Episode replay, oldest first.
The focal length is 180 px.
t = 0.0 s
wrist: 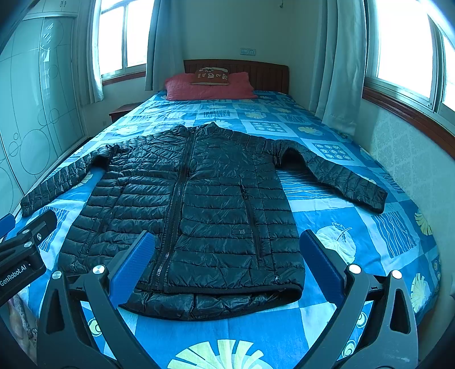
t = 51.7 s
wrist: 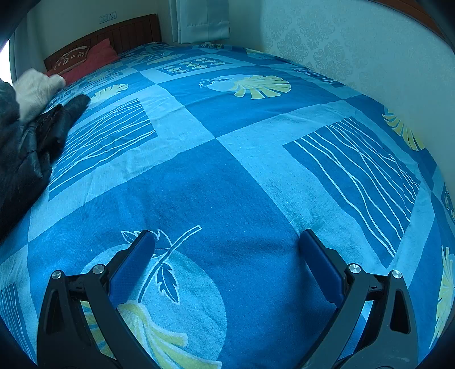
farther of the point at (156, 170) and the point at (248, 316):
The point at (156, 170)
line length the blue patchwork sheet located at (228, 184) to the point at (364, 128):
21 cm
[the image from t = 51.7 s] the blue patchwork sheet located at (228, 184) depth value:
13 cm
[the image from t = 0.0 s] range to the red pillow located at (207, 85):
137 cm
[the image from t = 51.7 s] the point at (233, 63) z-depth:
36 cm
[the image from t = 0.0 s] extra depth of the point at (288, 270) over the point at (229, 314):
5 cm
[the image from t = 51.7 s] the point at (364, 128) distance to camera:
18 cm
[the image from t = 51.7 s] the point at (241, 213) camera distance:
11 cm
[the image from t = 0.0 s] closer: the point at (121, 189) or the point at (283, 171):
The point at (121, 189)
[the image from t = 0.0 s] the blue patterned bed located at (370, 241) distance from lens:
30 cm
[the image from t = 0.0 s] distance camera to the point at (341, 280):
6 cm
